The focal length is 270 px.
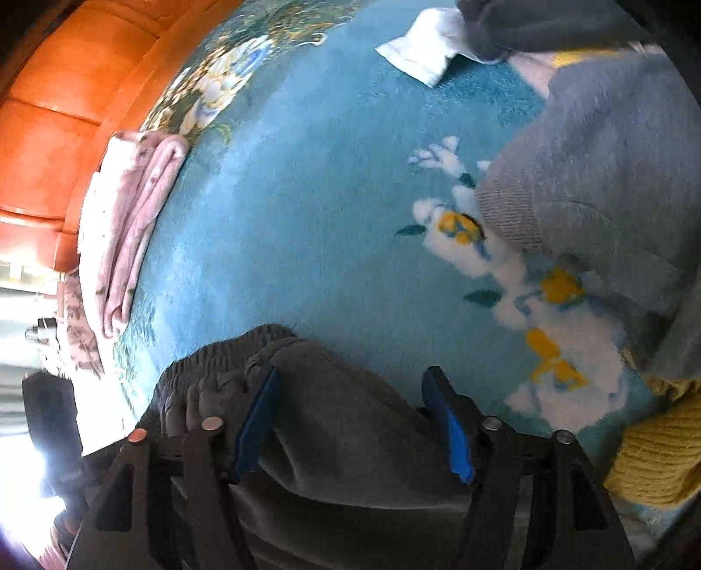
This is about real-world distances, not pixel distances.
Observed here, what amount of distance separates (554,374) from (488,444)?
0.267ft

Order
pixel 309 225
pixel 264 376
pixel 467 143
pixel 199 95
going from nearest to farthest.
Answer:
pixel 264 376
pixel 467 143
pixel 309 225
pixel 199 95

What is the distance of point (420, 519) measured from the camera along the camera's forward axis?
10.8cm

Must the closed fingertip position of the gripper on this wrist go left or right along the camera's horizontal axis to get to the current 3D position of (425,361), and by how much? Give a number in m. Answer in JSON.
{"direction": "right", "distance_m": 0.040}

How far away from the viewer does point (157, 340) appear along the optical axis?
0.826 feet

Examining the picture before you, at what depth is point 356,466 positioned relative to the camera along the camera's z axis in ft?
0.32

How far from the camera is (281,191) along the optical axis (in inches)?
7.34

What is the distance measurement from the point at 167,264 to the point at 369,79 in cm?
27.3

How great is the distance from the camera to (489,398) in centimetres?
12.4

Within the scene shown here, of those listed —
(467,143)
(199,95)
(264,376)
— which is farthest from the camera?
(199,95)

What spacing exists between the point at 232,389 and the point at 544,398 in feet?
0.57

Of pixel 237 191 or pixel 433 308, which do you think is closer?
pixel 433 308

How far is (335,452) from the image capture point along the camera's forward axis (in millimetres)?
101

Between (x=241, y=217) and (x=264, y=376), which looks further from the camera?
(x=241, y=217)

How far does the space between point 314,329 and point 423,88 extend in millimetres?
187

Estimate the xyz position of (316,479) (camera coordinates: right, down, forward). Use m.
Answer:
(-0.014, 0.078, 0.099)

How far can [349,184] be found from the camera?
16.4 cm

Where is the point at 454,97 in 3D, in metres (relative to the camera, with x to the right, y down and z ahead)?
(0.072, -0.139, 0.134)

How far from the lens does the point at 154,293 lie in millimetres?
258

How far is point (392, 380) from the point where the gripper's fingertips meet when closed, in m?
0.03

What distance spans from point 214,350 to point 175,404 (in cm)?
4.7

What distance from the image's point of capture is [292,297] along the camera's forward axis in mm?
176

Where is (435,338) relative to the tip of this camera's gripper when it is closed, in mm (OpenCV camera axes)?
(45, -16, 9)

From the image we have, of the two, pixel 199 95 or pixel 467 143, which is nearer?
pixel 467 143

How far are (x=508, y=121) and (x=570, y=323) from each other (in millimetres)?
127

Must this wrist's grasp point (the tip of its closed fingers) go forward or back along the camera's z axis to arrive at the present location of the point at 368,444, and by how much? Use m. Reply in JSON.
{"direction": "back", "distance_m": 0.029}

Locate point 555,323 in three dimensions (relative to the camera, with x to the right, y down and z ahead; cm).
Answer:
(10.9, 1.2, 11.1)
